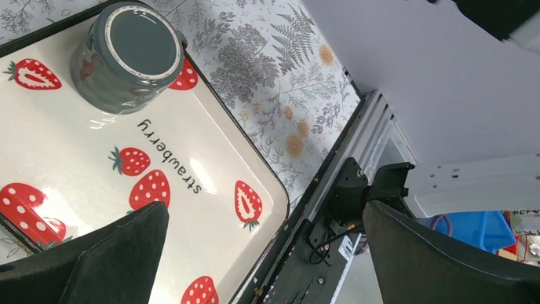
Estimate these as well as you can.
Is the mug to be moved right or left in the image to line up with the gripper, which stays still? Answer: right
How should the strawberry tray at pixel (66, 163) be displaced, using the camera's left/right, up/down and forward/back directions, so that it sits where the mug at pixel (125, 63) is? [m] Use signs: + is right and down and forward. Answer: [0.073, -0.089, -0.033]
